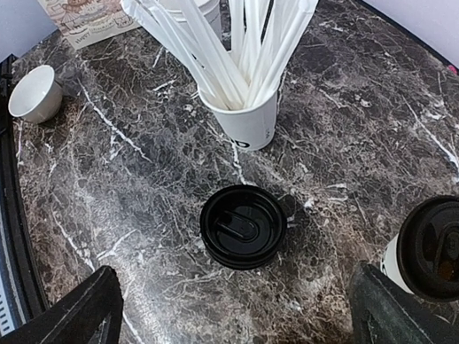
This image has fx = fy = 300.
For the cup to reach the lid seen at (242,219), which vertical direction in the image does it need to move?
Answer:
down
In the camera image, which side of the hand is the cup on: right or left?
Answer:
right
